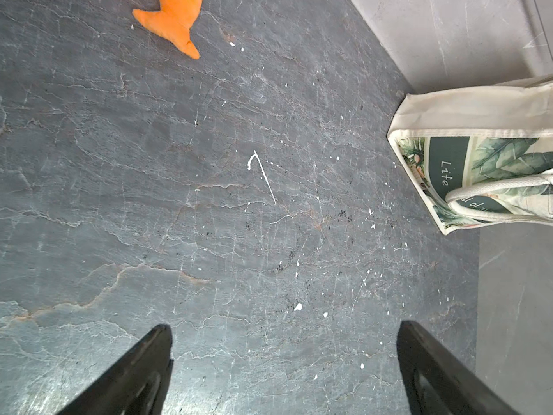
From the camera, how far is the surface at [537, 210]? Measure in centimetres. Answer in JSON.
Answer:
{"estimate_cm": 39.3}
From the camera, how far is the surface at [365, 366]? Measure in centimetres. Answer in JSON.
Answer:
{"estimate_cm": 40.1}
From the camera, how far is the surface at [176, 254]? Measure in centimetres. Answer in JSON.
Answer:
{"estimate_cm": 26.1}
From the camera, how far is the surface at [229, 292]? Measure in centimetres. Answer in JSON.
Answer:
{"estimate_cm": 28.8}
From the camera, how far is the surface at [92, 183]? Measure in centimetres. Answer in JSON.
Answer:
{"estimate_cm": 22.7}
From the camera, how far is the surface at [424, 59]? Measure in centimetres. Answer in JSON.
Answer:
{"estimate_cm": 55.6}
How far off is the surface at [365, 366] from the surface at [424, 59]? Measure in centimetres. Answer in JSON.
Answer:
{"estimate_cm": 58.9}
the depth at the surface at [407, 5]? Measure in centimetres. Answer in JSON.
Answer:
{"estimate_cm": 47.6}
